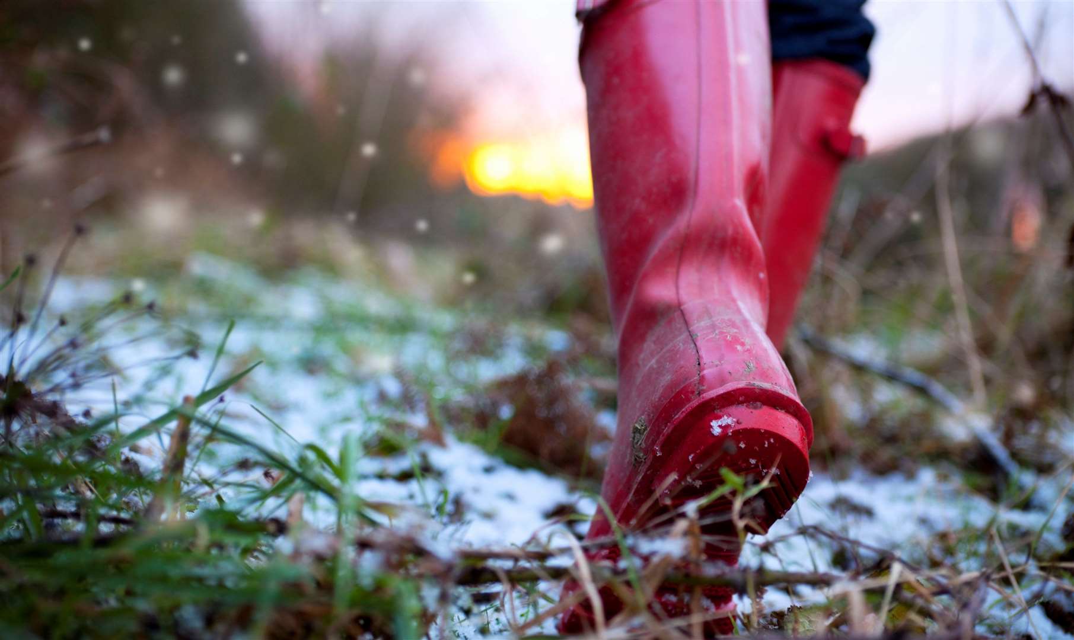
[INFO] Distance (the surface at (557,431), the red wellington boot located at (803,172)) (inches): 14.0
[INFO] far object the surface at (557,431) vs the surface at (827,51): surface at (557,431)
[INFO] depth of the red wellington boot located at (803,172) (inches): 32.3
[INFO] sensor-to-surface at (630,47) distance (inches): 27.1
